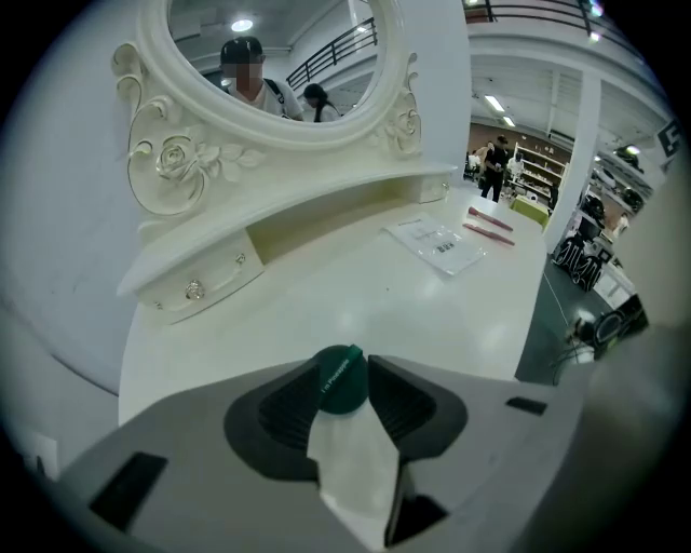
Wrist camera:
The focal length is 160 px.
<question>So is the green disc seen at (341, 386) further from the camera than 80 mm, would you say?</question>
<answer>Yes</answer>
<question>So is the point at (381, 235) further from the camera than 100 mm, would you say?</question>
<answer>Yes</answer>
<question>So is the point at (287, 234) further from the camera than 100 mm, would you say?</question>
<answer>Yes</answer>
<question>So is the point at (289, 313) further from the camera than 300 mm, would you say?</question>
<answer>No</answer>
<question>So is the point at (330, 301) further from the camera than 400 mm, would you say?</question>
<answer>No</answer>
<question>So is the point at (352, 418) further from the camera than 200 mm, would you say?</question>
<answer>No</answer>
